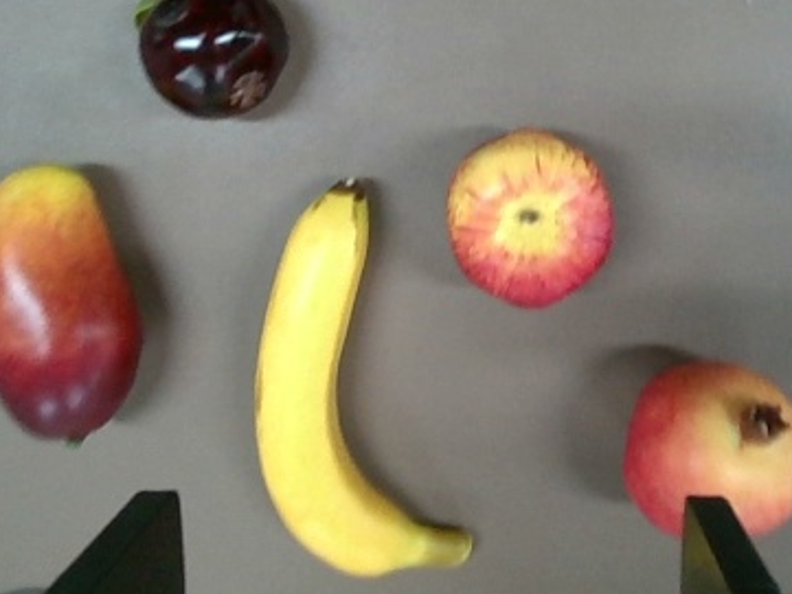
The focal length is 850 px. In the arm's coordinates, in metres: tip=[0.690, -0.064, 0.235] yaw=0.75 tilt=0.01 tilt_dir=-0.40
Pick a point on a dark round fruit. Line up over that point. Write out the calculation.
Dark round fruit: at (211, 44)
Spot straight below the gripper: (461, 299)
Error right in the picture ≈ -0.097 m
Error up in the picture ≈ 0.116 m
Picture right, in the arm's axes = (cos(yaw), sin(yaw)) = (cos(0.75), sin(0.75)) = (0.732, 0.682)
Picture up, in the arm's axes = (-sin(yaw), cos(yaw)) = (-0.682, 0.732)
Move = error right × picture right + error up × picture up = -0.097 × (0.732, 0.682) + 0.116 × (-0.682, 0.732) = (-0.150, 0.019) m
Goal = tip + move = (0.690, -0.064) + (-0.150, 0.019) = (0.540, -0.045) m
Length of the move = √((-0.150)² + 0.019²) = 0.151 m
Lined up already (within 0.02 m)? 0.151 ≥ 0.02, so no
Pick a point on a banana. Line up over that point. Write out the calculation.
Banana: at (334, 511)
Spot straight below the gripper: (461, 299)
Error right in the picture ≈ -0.058 m
Error up in the picture ≈ -0.091 m
Picture right, in the arm's axes = (cos(yaw), sin(yaw)) = (cos(0.75), sin(0.75)) = (0.732, 0.682)
Picture up, in the arm's axes = (-sin(yaw), cos(yaw)) = (-0.682, 0.732)
Move = error right × picture right + error up × picture up = -0.058 × (0.732, 0.682) + (-0.091) × (-0.682, 0.732) = (0.020, -0.106) m
Goal = tip + move = (0.690, -0.064) + (0.020, -0.106) = (0.710, -0.170) m
Length of the move = √(0.020² + (-0.106)²) = 0.108 m
Lined up already (within 0.02 m)? 0.108 ≥ 0.02, so no
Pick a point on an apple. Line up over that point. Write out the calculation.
Apple: at (529, 198)
Spot straight below the gripper: (461, 299)
Error right in the picture ≈ 0.029 m
Error up in the picture ≈ 0.053 m
Picture right, in the arm's axes = (cos(yaw), sin(yaw)) = (cos(0.75), sin(0.75)) = (0.732, 0.682)
Picture up, in the arm's axes = (-sin(yaw), cos(yaw)) = (-0.682, 0.732)
Move = error right × picture right + error up × picture up = 0.029 × (0.732, 0.682) + 0.053 × (-0.682, 0.732) = (-0.015, 0.059) m
Goal = tip + move = (0.690, -0.064) + (-0.015, 0.059) = (0.675, -0.005) m
Length of the move = √((-0.015)² + 0.059²) = 0.061 m
Lined up already (within 0.02 m)? 0.061 ≥ 0.02, so no
